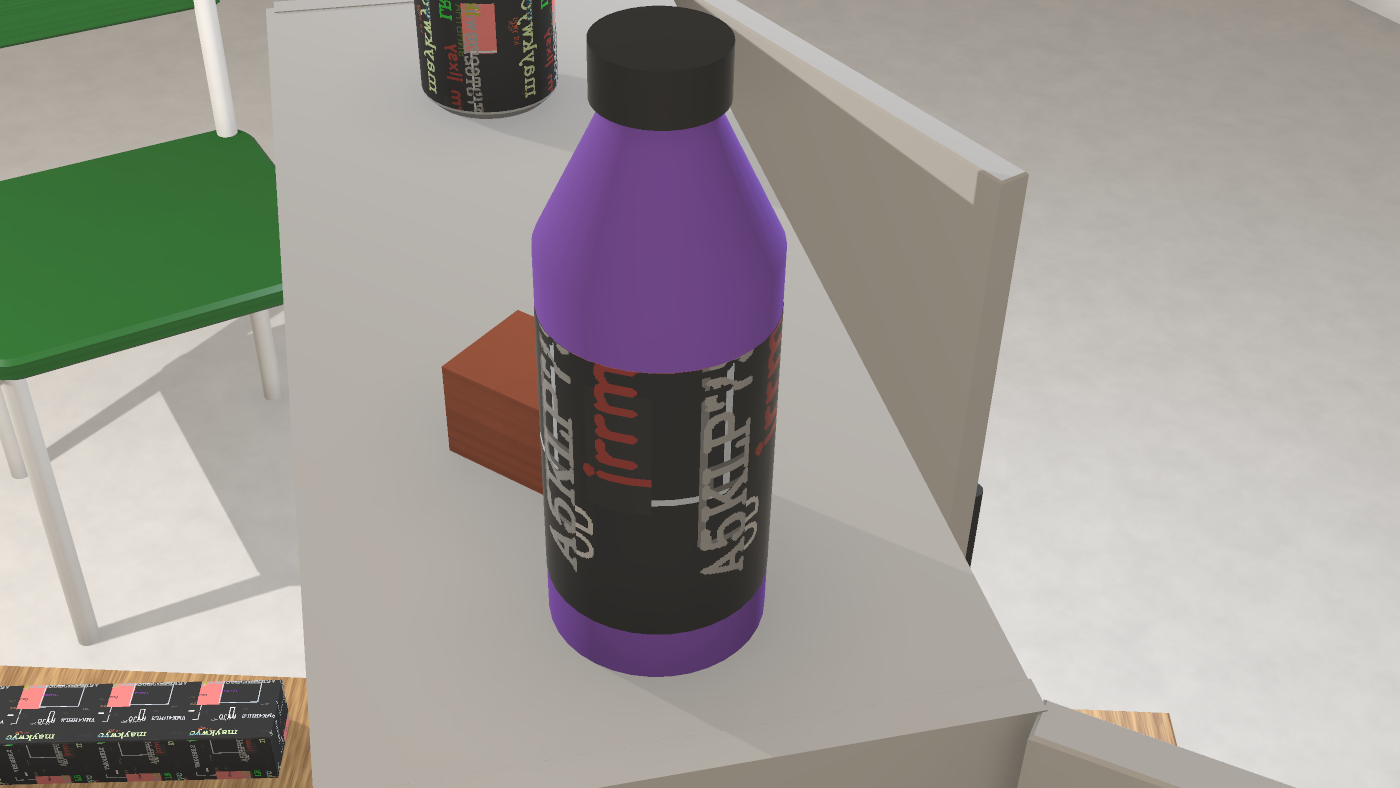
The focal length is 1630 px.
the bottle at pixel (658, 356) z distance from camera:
0.34 metres
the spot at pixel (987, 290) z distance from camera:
0.63 metres
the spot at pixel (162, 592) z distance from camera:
2.20 metres
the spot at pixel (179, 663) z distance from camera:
2.10 metres
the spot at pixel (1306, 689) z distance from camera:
2.10 metres
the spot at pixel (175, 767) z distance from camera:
1.00 metres
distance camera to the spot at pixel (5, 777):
1.00 metres
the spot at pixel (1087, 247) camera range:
2.93 metres
